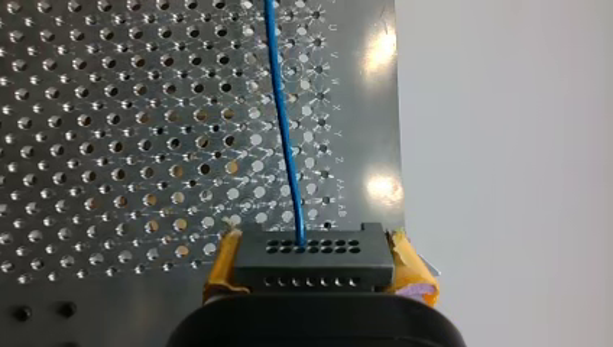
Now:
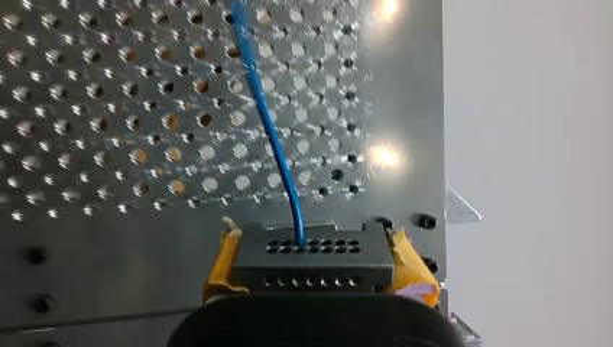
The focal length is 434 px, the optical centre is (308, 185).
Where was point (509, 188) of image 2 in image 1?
[462, 222]
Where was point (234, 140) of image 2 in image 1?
[229, 186]
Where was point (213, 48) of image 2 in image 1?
[211, 112]
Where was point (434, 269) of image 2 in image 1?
hidden
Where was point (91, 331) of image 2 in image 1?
out of view
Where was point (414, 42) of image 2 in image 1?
[375, 104]
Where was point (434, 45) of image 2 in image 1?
[392, 106]
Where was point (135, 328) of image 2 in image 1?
out of view
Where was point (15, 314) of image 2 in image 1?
out of view
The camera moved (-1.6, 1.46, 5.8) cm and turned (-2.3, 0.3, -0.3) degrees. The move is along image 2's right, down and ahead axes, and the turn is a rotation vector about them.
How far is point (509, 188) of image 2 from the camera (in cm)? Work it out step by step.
Same point in image 1: (462, 222)
Lens distortion: small
With the camera's turn undone = (462, 222) rotated by (2.3, -0.3, 0.3) degrees = (459, 205)
Parallax in x = 459 − 509 = -50 px
Pixels from centre = 459 − 308 = 151 px
Depth = (focal length × move right − pixels from centre × move ahead) / parallax = (434 × (-1.6) − 151 × 5.8) / (-50) = (-694.4 − 875.8) / (-50) = -1570.2 / (-50) = 31.4 cm
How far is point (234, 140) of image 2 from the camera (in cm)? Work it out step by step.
Same point in image 1: (229, 186)
Lens distortion: small
With the camera's turn undone = (229, 186) rotated by (2.3, -0.3, 0.3) degrees = (227, 168)
Parallax in y = 168 − 140 = 28 px
Pixels from centre = 168 − 185 = -17 px
Depth = (focal length × move down − pixels from centre × move ahead) / parallax = (434 × 1.46 − (-17) × 5.8) / 28 = (633.64 − (-98.6)) / 28 = 732.24 / 28 = 26.2 cm
